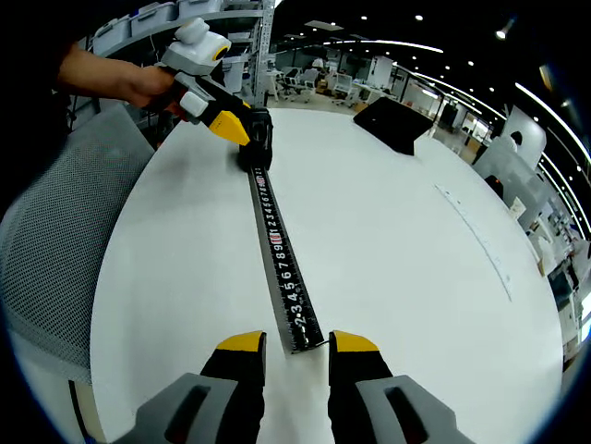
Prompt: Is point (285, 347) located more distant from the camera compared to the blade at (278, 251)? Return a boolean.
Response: False

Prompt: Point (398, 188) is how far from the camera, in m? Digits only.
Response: 0.295

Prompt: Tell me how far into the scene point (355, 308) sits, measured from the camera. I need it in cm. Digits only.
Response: 15.9

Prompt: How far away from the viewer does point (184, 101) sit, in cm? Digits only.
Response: 13.9

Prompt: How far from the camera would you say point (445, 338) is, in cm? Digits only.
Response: 14.1

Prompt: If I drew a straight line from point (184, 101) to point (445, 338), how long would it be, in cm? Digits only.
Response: 36.5

